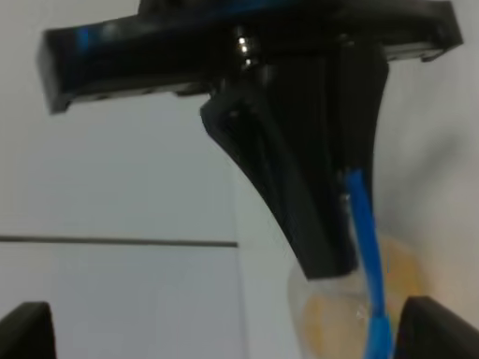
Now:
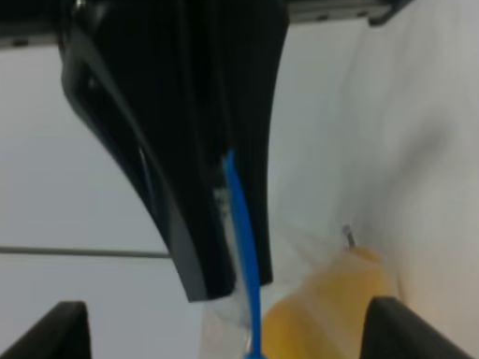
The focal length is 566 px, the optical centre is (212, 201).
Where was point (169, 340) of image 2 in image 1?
[207, 308]
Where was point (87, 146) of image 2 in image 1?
[123, 126]
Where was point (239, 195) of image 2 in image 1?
moved
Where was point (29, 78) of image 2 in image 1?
hidden
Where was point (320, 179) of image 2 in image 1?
hidden
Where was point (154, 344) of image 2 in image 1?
[193, 312]
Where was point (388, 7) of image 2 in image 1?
moved
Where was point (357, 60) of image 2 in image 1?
hidden
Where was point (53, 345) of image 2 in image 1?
on the gripper
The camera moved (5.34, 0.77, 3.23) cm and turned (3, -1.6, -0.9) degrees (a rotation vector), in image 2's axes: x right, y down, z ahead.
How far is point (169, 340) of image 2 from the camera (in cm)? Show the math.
In image 1: (207, 308)
Lens distortion: small
With the camera's turn undone = (207, 308) rotated by (-3, 1.6, 0.9) degrees = (221, 339)
Parallax in x = 221 - 169 = 52 px
Pixels from centre = 221 - 212 = 9 px
Depth = (focal length * move right - pixels from centre * move ahead) / parallax = (566 * 5.34 - 9 * 3.23) / 52 = (3022.44 - 29.07) / 52 = 2993.37 / 52 = 57.6 cm
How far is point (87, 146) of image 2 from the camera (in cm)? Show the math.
In image 1: (123, 126)
Lens distortion: small
With the camera's turn undone = (123, 126) rotated by (-3, 1.6, 0.9) degrees = (141, 155)
Parallax in x = 141 - 87 = 54 px
Pixels from centre = 141 - 212 = -71 px
Depth = (focal length * move right - pixels from centre * move ahead) / parallax = (566 * 5.34 - (-71) * 3.23) / 54 = (3022.44 - (-229.33)) / 54 = 3251.77 / 54 = 60.2 cm
